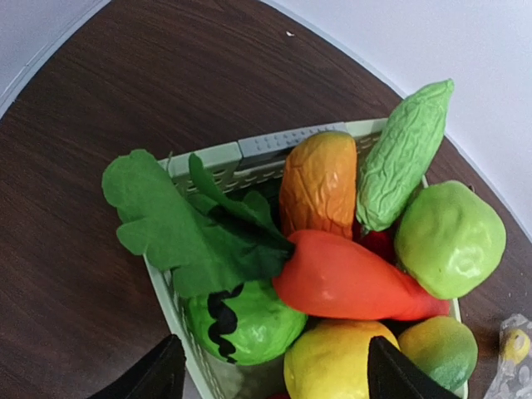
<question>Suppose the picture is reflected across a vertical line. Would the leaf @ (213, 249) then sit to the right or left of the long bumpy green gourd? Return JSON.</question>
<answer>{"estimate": "right"}</answer>
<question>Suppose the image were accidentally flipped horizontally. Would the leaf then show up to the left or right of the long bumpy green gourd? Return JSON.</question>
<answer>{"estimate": "right"}</answer>
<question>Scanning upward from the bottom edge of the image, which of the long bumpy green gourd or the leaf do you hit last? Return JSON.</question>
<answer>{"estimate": "the long bumpy green gourd"}</answer>
